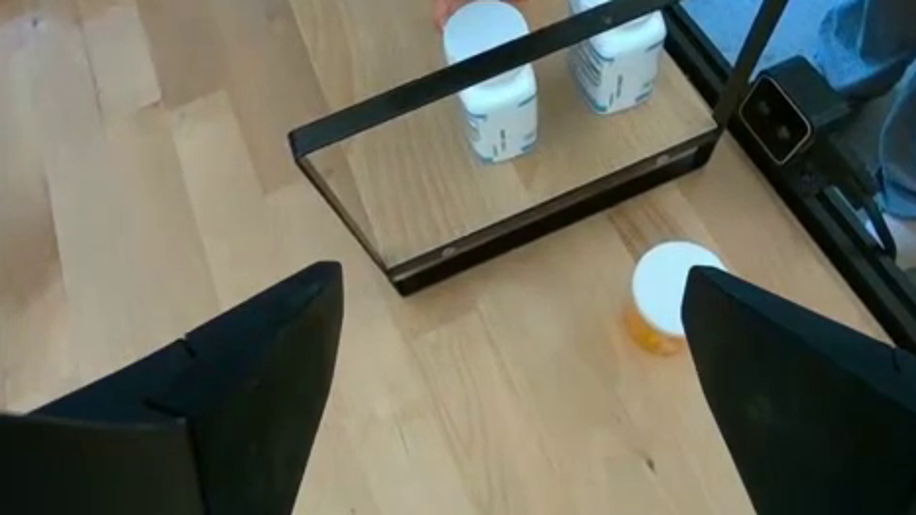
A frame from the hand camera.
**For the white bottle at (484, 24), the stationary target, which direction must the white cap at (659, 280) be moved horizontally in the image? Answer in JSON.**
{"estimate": "left"}

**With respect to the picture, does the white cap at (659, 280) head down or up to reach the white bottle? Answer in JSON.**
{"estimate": "up"}

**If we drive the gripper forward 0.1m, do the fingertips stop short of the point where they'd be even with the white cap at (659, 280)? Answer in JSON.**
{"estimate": true}

